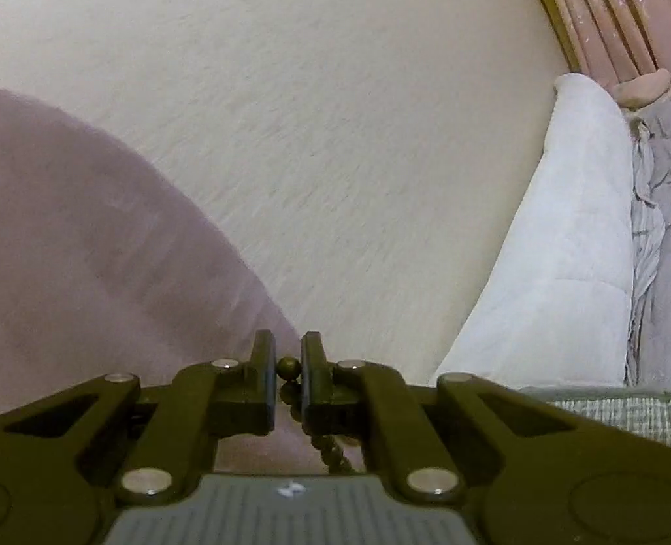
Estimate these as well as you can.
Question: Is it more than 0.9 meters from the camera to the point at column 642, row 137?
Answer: Yes.

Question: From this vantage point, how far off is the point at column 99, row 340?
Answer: ~0.308 meters.

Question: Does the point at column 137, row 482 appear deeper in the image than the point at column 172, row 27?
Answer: No.

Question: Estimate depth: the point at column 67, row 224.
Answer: ~0.299 meters.

